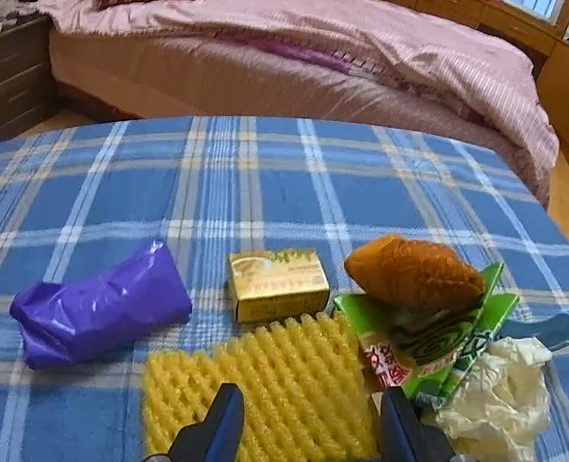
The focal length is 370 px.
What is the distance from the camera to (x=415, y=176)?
26.6 cm

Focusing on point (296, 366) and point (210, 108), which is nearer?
point (296, 366)

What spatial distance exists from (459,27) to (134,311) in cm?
218.4

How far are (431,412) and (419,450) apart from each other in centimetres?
3.6

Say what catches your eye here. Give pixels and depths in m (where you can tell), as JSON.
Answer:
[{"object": "tabletop", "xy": [21, 192], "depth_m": 0.210}, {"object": "crumpled white tissue", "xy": [499, 402], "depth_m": 0.094}, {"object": "purple bag", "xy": [99, 315], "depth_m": 0.128}, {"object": "gold box", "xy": [276, 285], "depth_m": 0.151}, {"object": "orange wrapper", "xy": [415, 273], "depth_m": 0.130}, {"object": "yellow foam net", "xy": [261, 402]}]

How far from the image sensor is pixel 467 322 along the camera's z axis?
0.388 ft

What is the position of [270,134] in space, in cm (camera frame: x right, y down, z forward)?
(-1.1, -7.6, 28.3)

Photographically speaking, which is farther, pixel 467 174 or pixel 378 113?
pixel 378 113

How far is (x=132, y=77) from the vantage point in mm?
1084

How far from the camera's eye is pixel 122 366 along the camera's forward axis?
132mm

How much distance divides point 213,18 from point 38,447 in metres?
1.07

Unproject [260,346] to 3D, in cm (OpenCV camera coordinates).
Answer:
(-0.9, 4.2, 13.0)

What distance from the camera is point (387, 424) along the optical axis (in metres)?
0.09

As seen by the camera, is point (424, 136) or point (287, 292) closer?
point (287, 292)

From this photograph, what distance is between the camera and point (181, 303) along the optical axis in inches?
5.81

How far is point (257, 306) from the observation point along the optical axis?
149 millimetres

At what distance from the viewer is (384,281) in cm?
14.1

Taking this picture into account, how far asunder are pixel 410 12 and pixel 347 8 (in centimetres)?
67.2
